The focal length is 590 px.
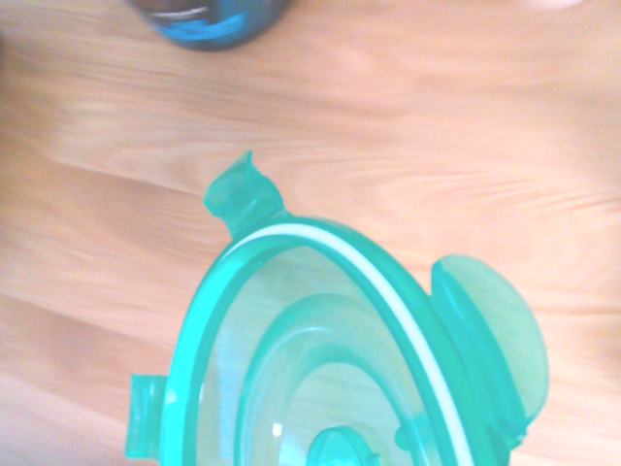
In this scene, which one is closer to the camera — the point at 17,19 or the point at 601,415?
the point at 601,415

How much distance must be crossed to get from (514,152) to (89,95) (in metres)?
0.29

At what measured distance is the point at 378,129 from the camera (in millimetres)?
351

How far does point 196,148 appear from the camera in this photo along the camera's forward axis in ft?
1.27

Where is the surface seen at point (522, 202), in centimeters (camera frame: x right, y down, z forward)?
(11.4, -1.4, 32.1)

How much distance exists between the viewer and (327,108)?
36.3 cm

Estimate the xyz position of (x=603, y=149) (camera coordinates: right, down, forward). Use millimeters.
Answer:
(153, -41, 313)

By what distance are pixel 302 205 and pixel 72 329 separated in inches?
6.84

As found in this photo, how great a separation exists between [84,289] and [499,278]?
261 mm

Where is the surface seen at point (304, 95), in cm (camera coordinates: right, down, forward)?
(-0.5, -8.3, 36.9)

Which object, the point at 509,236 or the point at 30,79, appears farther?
the point at 30,79

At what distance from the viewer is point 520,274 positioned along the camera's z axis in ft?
1.04

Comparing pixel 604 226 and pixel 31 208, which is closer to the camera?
pixel 604 226

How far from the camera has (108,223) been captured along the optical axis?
15.57 inches

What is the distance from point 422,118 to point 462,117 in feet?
0.07

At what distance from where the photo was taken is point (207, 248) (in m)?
0.37

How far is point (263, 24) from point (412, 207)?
149 millimetres

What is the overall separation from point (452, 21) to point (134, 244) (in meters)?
0.24

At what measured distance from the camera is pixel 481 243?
32.4cm

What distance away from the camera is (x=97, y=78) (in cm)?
42.1

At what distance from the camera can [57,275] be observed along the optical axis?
1.309 feet
